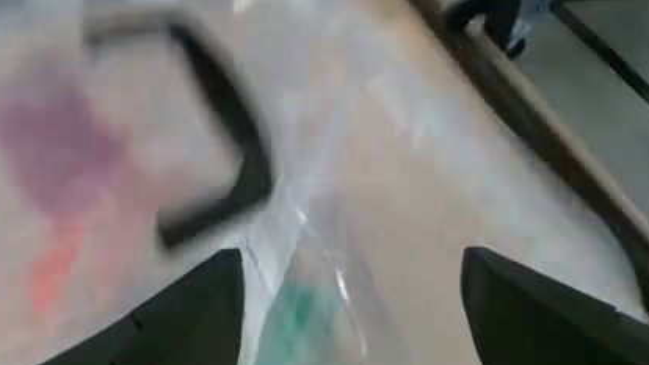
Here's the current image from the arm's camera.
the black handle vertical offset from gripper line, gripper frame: 39 mm up
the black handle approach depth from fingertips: 376 mm
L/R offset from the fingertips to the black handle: 153 mm left
